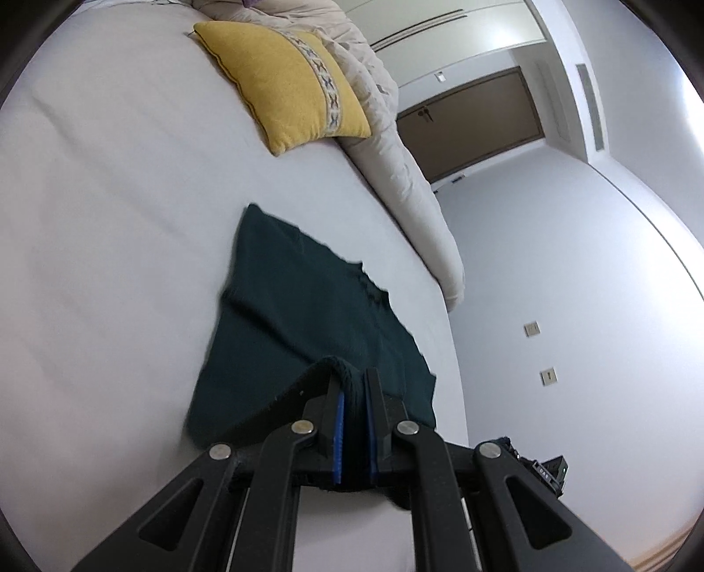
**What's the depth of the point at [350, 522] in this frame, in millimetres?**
249 millimetres

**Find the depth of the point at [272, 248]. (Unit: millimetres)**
310 millimetres

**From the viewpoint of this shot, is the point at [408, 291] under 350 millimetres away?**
no

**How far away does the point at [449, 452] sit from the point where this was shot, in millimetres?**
69 millimetres

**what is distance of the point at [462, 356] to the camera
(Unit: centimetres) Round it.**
156 centimetres

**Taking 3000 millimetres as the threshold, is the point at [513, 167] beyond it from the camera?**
no

